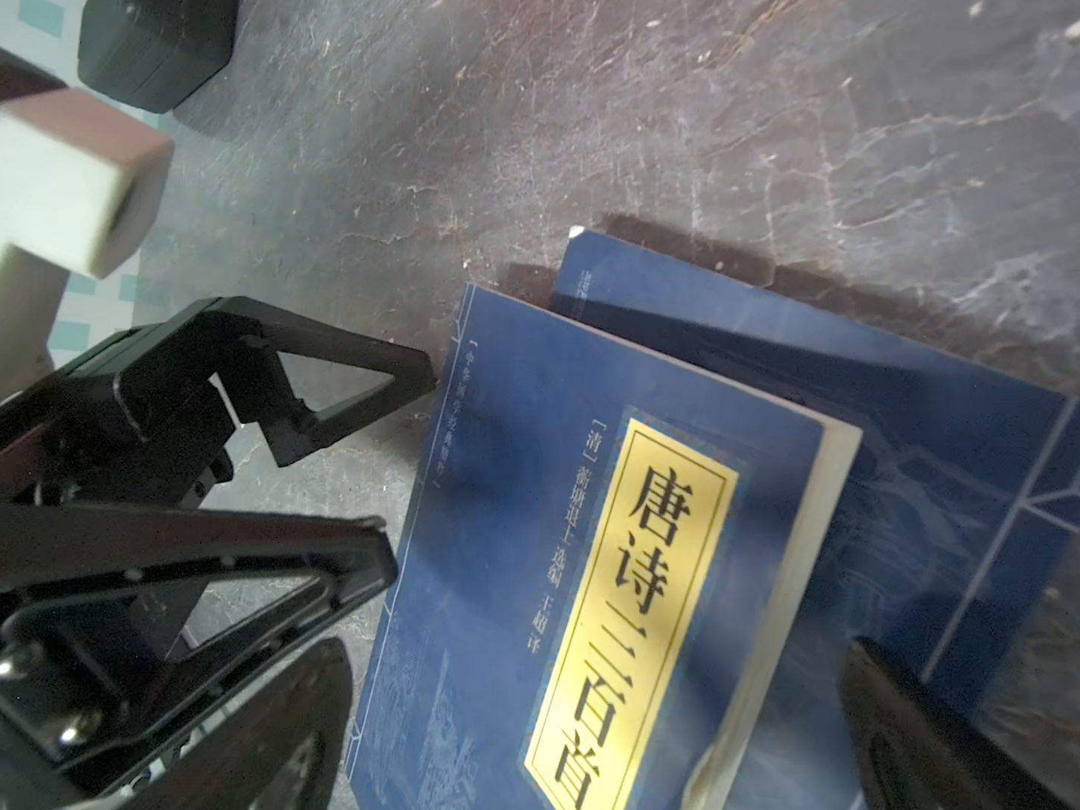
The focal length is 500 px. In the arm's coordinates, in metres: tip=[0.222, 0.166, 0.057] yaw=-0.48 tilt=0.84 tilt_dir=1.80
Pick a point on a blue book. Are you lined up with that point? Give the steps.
Blue book: pixel (987, 460)
Where the gripper would land, going straight down: (645, 654)
Error right in the picture ≈ 0.061 m
Error up in the picture ≈ 0.039 m
Picture right, in the arm's axes = (cos(yaw), sin(yaw)) = (cos(-0.48), sin(-0.48)) = (0.887, -0.462)
Picture up, in the arm's axes = (-sin(yaw), cos(yaw)) = (0.462, 0.887)
Move = error right * picture right + error up * picture up = 0.061 * (0.887, -0.462) + 0.039 * (0.462, 0.887) = (0.072, 0.006) m
Goal = tip + move = (0.222, 0.166) + (0.072, 0.006) = (0.294, 0.172) m
Distance to move = sqrt(0.072^2 + 0.006^2) = 0.072 m
Lined up (within 0.02 m)? 0.072 >= 0.02, so no
